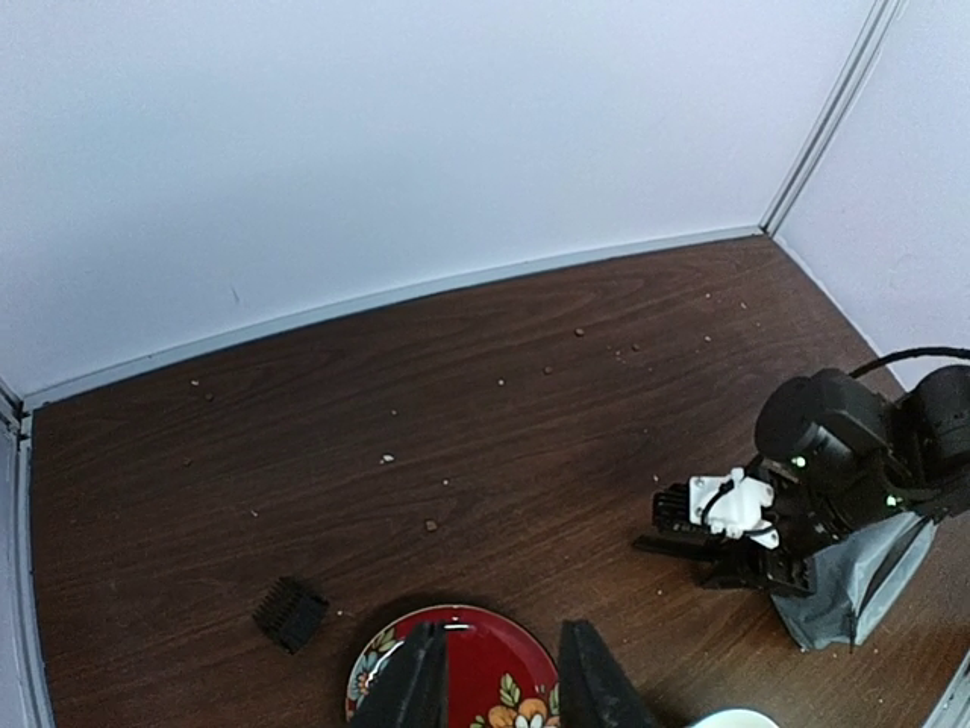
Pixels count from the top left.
[request] If the camera image is displayed rotated a half-turn, which side, left or right, would the black comb seen at [291, 613] be on relative to the grey pouch seen at [864, 572]?
[reply] right
[request] Coming at the black comb seen at [291, 613] from the same side as the grey pouch seen at [864, 572]: is that the right or left in the camera image?
[reply] right
